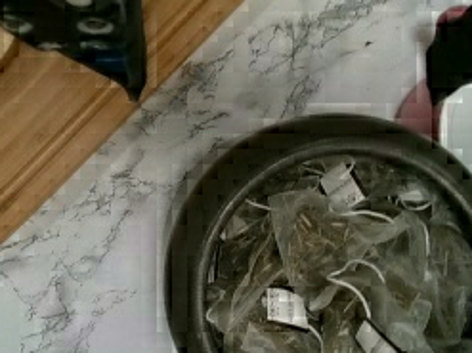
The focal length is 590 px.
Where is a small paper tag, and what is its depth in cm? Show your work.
Location: (283, 304)
Endpoints: (263, 301), (304, 311)
Size in the image = sqrt((304 - 263)**2 + (311 - 301)**2) = 42 px
True size ~ 1.8 cm
Depth = focal length * true size / size in the image = 590 * 1.8 / 42 = 25.3 cm
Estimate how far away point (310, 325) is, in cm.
25.2
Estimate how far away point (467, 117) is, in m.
0.319
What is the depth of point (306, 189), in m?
0.257
